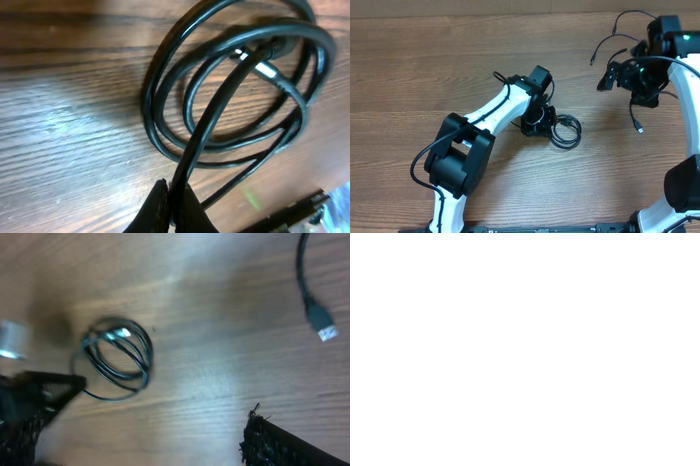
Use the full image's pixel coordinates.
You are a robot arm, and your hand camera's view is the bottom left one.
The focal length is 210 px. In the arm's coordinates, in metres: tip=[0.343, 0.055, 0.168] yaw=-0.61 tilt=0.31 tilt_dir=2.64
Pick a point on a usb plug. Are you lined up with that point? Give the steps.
Usb plug: pixel (325, 331)
Going straight down, the gripper lands at: (191, 313)
Gap right in the picture ≈ 0.132 m
Gap up in the picture ≈ -0.003 m
Picture right, in the arm's axes = (cos(yaw), sin(yaw)) = (cos(-0.61), sin(-0.61)) = (0.820, -0.573)
Picture up, in the arm's axes = (-sin(yaw), cos(yaw)) = (0.573, 0.820)
Move = gap right · picture right + gap up · picture up = 0.132 · (0.820, -0.573) + (-0.003) · (0.573, 0.820) = (0.107, -0.078) m
Goal = tip + move = (0.343, 0.055) + (0.107, -0.078) = (0.450, -0.023) m
Length of the move = √(0.107² + (-0.078)²) = 0.132 m
Lined up (within 0.02 m)? 0.132 ≥ 0.02, so no
